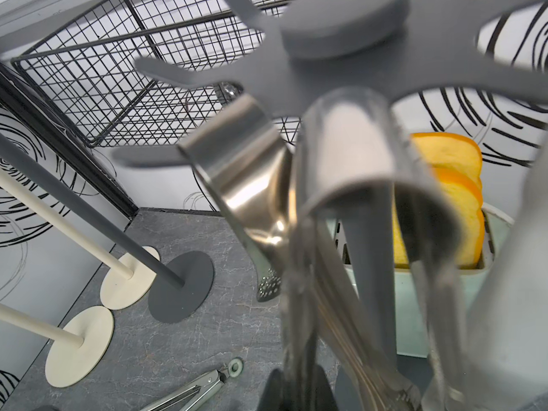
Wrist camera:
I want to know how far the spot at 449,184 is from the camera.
22.3 centimetres
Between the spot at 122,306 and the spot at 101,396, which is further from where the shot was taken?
The spot at 122,306
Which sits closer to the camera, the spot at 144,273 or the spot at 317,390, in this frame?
The spot at 317,390
